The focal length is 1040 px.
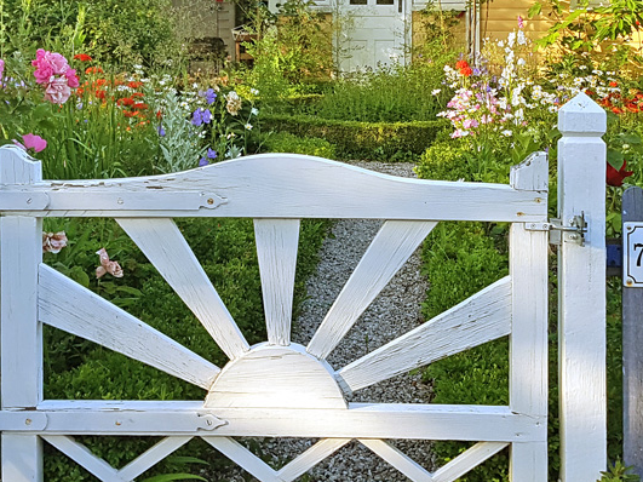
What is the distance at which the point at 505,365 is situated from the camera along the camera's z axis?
3.70 metres

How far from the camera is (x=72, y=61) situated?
7.04 meters

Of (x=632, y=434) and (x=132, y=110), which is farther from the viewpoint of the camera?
(x=132, y=110)

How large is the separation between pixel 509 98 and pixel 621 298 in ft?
13.0

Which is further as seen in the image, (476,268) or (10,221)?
(476,268)

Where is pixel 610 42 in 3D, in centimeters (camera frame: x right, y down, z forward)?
(344, -235, 1214)

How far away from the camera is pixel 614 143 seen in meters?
4.59

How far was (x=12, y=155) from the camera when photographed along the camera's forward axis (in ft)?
8.72

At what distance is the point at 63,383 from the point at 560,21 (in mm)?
9930

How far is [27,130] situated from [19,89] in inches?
15.6

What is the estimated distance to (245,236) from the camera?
5.20 meters

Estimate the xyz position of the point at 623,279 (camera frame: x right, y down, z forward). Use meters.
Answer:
(0.75, 0.09, 2.55)

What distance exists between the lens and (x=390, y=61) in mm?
13208

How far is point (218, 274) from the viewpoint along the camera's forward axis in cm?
453

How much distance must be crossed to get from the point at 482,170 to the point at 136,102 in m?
2.16

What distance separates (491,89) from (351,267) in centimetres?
226

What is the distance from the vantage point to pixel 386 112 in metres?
10.1

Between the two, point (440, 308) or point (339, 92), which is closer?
point (440, 308)

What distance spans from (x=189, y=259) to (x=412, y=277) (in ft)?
9.87

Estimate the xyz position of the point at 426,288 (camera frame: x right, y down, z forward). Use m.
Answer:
(0.53, 0.24, 5.26)

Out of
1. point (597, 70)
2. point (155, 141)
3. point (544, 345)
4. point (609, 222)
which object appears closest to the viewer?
point (544, 345)

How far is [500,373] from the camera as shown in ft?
11.8

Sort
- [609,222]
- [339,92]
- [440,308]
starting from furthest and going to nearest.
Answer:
[339,92]
[440,308]
[609,222]
